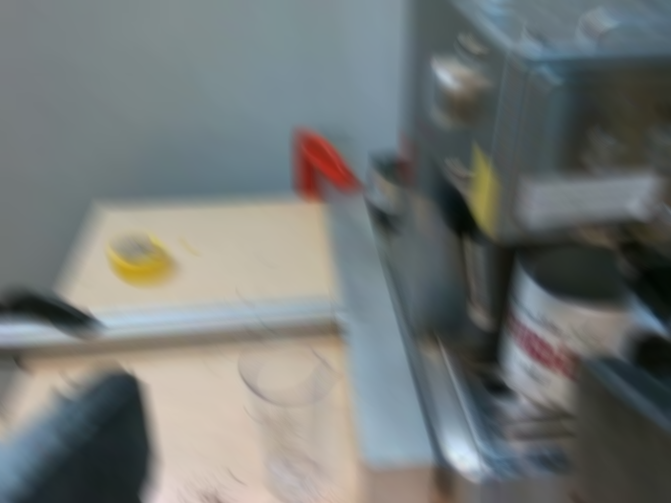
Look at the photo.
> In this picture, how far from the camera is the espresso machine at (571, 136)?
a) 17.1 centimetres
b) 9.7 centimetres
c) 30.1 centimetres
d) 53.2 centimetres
c
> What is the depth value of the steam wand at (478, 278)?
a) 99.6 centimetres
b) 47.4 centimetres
b
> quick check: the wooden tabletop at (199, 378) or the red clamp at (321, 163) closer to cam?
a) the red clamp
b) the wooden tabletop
b
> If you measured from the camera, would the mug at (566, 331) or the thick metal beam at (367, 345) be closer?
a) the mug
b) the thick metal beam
a
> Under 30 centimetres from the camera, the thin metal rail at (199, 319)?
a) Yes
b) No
b
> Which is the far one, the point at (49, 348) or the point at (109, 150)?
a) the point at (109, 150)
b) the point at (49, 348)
a
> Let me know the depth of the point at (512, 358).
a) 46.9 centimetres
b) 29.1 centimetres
a
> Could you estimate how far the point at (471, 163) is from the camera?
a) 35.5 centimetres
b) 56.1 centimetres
a
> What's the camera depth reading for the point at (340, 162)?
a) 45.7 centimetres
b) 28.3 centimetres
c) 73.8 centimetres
c
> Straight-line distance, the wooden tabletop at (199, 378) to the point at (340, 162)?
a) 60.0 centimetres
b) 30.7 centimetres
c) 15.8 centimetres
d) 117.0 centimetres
b
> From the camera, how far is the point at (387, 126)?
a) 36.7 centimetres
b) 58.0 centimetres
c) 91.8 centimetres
c
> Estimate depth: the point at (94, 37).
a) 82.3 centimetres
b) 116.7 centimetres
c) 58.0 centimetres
a
